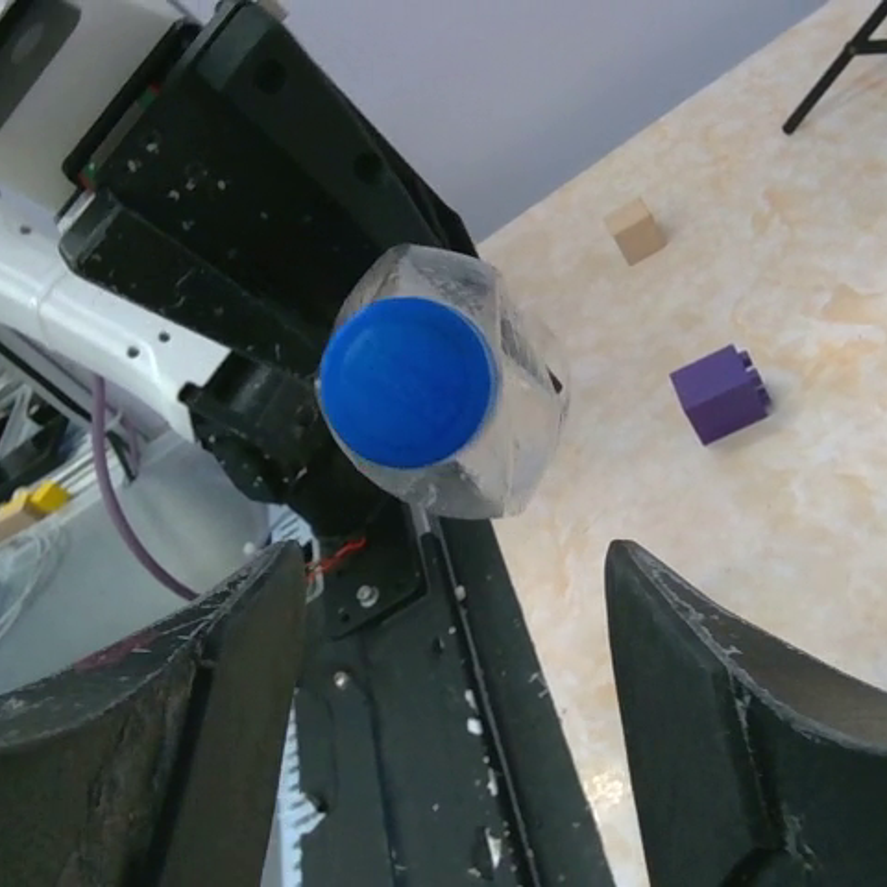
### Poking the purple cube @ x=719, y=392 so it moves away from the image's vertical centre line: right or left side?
Left

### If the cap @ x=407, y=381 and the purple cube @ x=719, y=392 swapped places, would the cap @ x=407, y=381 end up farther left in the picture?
No

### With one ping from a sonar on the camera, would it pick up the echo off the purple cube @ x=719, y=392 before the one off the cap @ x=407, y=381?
No

